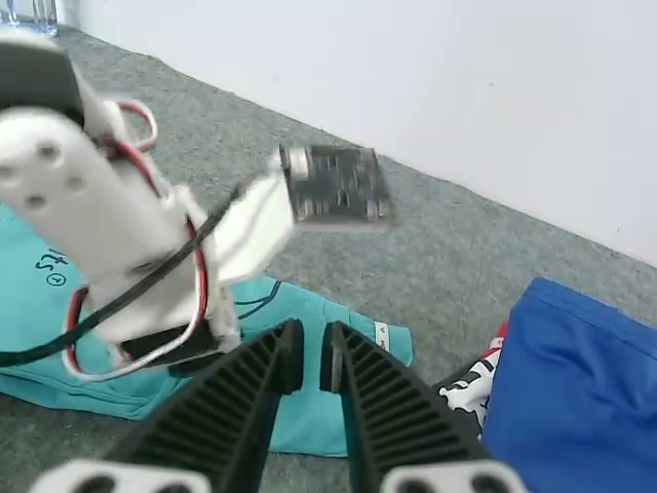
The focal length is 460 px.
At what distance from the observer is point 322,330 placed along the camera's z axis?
0.361 metres

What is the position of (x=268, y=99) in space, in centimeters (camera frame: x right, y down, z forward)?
(-8.9, -19.0, 59.7)

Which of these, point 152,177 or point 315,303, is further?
point 315,303

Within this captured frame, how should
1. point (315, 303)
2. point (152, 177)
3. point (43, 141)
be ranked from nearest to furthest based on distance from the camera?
point (43, 141) → point (152, 177) → point (315, 303)

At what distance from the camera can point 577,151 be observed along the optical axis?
1.682 ft

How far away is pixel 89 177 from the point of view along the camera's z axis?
12.9 cm

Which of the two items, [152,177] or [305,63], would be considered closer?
[152,177]

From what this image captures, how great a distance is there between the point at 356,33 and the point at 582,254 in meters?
0.357

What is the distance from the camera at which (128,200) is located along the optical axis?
0.472ft

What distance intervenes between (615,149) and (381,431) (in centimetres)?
52.2

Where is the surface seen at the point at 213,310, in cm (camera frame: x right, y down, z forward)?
(-4.9, 2.5, 18.2)

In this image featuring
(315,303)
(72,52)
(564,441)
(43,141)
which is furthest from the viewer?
(72,52)

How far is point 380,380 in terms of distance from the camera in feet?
0.335

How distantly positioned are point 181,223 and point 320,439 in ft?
0.634

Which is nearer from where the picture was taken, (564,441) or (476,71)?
(564,441)

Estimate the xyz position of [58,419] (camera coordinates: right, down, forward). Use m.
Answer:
(-0.165, 0.102, 0.273)

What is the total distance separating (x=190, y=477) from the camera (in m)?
0.071

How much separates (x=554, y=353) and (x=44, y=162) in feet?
1.035

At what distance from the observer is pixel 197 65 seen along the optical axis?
23.60 inches

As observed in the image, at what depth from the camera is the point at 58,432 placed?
0.880ft

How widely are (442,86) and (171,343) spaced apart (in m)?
0.443

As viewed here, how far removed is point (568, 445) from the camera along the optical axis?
0.276 meters
